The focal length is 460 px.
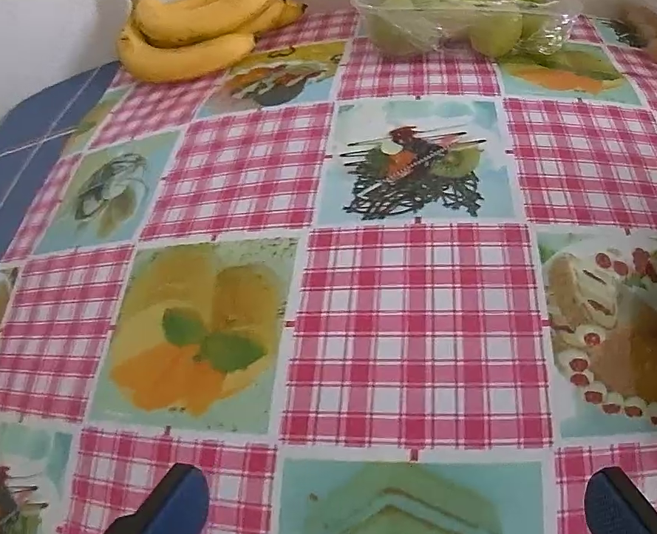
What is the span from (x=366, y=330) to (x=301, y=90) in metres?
0.221

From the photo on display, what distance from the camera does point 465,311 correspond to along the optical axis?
210 millimetres

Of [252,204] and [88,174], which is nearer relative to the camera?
[252,204]

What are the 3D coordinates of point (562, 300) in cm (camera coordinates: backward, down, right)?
(-20.1, 1.4, 11.4)

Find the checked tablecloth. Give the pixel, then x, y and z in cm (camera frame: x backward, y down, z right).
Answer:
[422,331], at (-20.8, 3.0, 4.4)

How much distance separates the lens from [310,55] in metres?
0.392

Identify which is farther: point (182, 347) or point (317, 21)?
point (317, 21)

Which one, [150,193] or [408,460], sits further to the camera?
[150,193]

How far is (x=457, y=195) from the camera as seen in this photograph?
0.253 meters

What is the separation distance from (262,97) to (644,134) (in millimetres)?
292

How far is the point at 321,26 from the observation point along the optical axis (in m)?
0.426

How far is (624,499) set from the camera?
0.069m

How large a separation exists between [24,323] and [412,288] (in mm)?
270

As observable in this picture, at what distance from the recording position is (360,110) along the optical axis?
1.032ft

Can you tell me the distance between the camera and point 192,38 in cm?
38.6

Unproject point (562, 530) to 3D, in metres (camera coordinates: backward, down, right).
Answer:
(-0.141, 0.104, 0.092)

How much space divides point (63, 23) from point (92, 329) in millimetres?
485

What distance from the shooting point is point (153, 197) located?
31.2cm
